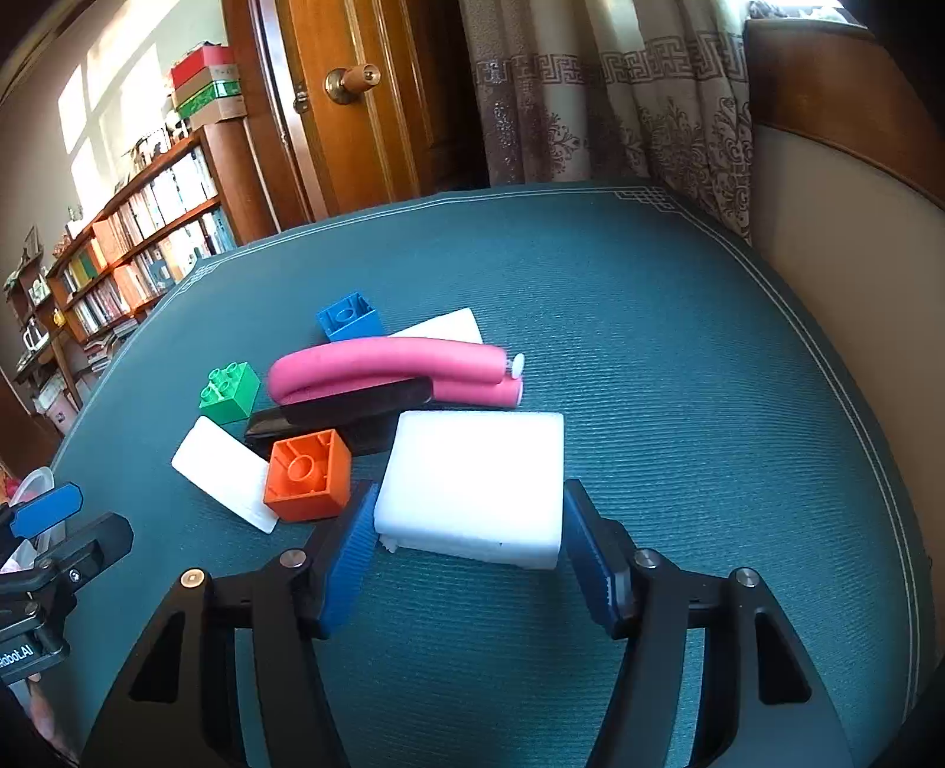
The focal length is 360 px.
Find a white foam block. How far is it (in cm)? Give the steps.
Position in the image: (473, 484)
Edges: (382, 483), (562, 491)
Size in the image = √((562 - 382)² + (491 - 483)²) = 180 px
True size ≈ 5.9 cm
Depth = focal length · true size / size in the image = 360 · 5.9 / 180 = 11.8 cm
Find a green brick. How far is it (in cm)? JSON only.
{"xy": [228, 396], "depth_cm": 18.0}
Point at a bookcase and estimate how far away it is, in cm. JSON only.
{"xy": [198, 204], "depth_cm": 89.4}
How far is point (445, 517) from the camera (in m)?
0.106
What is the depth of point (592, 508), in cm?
9.5
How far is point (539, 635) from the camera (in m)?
0.096
